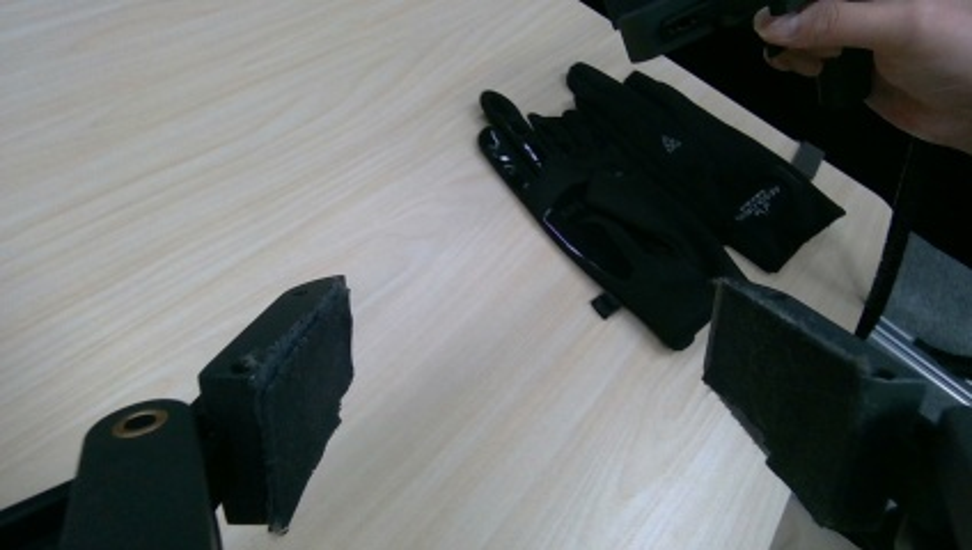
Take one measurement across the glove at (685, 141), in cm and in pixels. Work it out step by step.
True size ≈ 18.3 cm
Endpoints: (615, 80), (801, 243)
Size in pixels = sqrt((801 - 615)^2 + (243 - 80)^2) = 247 px
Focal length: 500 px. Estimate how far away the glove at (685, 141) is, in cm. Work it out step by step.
Distance from the camera = focal length * true size / size in pixels = 500 * 18.3 / 247 = 37.0 cm
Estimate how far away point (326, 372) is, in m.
0.086
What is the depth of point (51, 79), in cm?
29.8
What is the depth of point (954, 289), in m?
1.384
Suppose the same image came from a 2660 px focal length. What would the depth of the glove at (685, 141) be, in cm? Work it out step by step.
Distance from the camera = focal length * true size / size in pixels = 2660 * 18.3 / 247 = 197.1 cm
